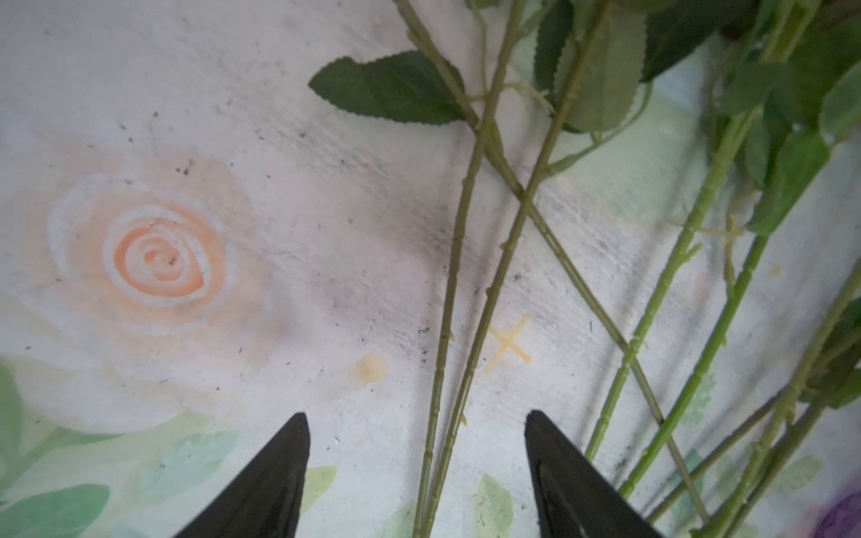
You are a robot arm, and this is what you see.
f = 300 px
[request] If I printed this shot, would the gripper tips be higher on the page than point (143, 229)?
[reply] No.
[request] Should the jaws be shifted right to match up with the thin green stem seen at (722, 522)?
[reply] yes
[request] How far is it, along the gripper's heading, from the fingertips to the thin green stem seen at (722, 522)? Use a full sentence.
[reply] The forward offset of the thin green stem seen at (722, 522) from the gripper's fingertips along the tool axis is 3.4 centimetres.
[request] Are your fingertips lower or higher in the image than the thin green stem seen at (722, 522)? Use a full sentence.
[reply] In the image, the fingertips appear higher than the thin green stem seen at (722, 522).
